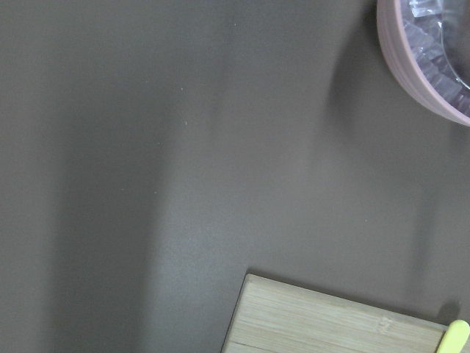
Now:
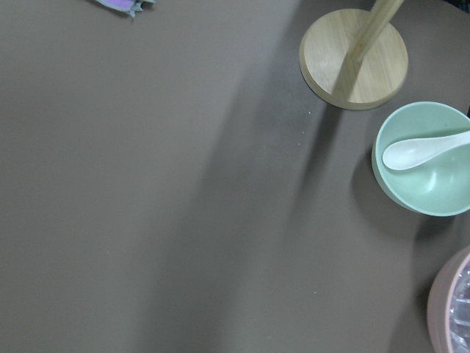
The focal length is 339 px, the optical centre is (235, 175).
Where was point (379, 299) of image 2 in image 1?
[317, 22]
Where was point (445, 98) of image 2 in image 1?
out of view
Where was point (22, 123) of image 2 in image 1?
out of view
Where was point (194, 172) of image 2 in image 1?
out of view
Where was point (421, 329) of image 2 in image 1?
[370, 52]
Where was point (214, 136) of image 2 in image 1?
out of view
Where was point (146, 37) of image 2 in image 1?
out of view
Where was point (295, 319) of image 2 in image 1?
[211, 63]
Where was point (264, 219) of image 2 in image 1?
out of view
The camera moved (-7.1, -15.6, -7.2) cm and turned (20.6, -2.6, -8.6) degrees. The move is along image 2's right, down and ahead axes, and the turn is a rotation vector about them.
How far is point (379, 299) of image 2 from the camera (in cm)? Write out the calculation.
Same point in image 1: (317, 22)
Lens distortion: small
Without the rotation = (317, 22) rotated by (-20.6, 2.6, 8.6) degrees = (338, 165)
Disparity in y = 165 - 299 = -134 px
Pixels from centre = 165 - 175 = -10 px
Depth = (focal length · move down - pixels from centre · move ahead) / disparity = (339 · (-15.6) - (-10) · (-7.2)) / (-134) = (-5288.4 - 72) / (-134) = -5360.4 / (-134) = 40.0 cm
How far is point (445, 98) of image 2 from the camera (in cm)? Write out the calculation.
Same point in image 1: out of view, so can't triangulate
Depth ≈ 46.0 cm
